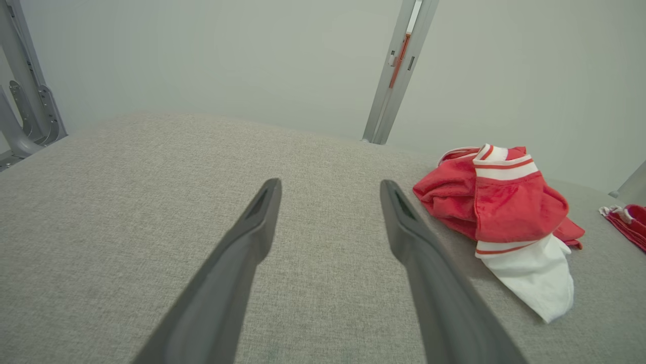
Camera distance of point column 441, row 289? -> 6.2 centimeters
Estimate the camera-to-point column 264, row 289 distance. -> 19.0 centimeters
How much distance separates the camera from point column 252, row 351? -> 15.8 centimeters
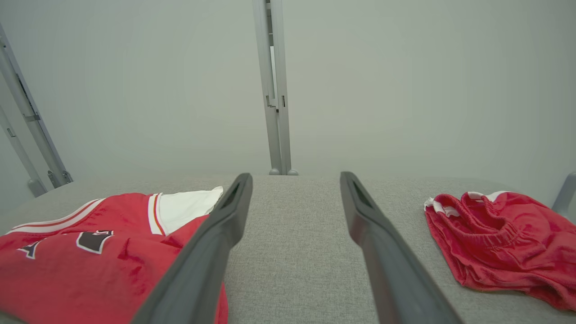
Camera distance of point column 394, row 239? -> 7.0 centimeters
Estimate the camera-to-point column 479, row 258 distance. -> 23.6 centimeters
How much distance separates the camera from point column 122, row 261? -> 21.0 centimeters
